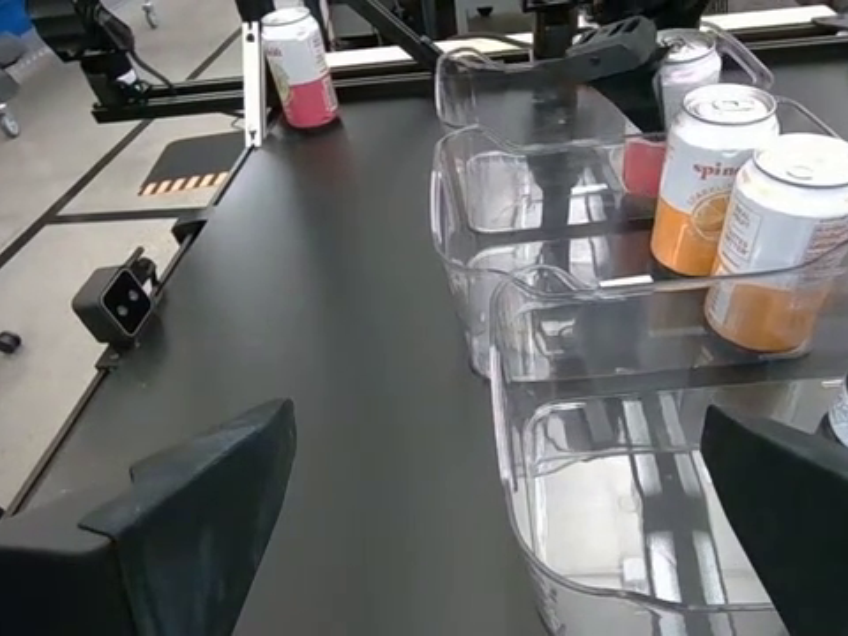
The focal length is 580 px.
A gripper starting at the camera moves straight at a fixed speed. Which of the orange can at (725, 124) or the pink can at (290, 27) takes less time to reach? Format: JSON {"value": "the orange can"}
If the arm adds an item to the right end of the row formed by the pink can at (290, 27) and the orange can at (725, 124), which one does it go next to, the pink can at (290, 27) or the orange can at (725, 124)? Format: JSON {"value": "the orange can"}
Towing the pink can at (290, 27) and the small black clamp block at (113, 301) away from the lens together, is the pink can at (290, 27) the trailing one? Format: JSON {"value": "no"}
To wedge a folded napkin into the gap between the pink can at (290, 27) and the orange can at (725, 124), which side of the pink can at (290, 27) should it go against, from the camera's view: left or right? Format: JSON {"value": "right"}
